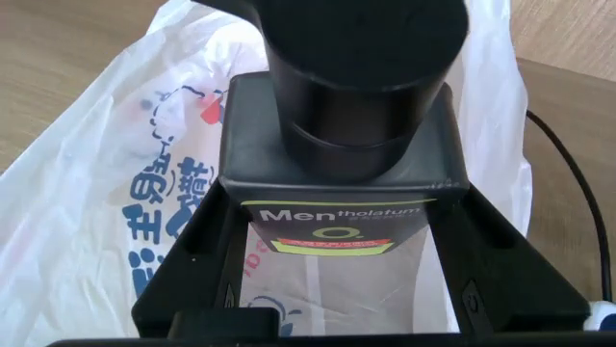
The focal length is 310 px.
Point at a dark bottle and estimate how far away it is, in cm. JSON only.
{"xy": [341, 149], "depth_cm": 6.2}
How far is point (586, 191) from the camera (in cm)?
23.3
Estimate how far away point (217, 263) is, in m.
0.077
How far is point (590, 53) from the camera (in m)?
0.269
